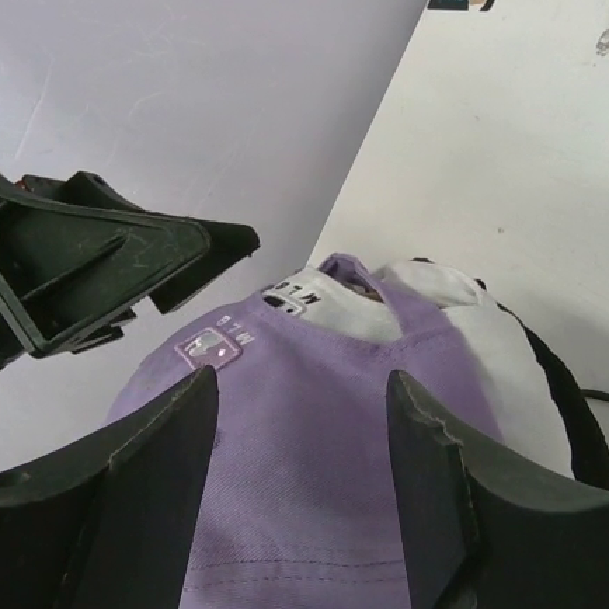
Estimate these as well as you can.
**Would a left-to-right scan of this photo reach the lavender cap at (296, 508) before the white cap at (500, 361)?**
yes

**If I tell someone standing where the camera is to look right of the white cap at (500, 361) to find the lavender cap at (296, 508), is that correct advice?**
no

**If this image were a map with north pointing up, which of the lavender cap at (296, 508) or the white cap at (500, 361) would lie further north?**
the white cap

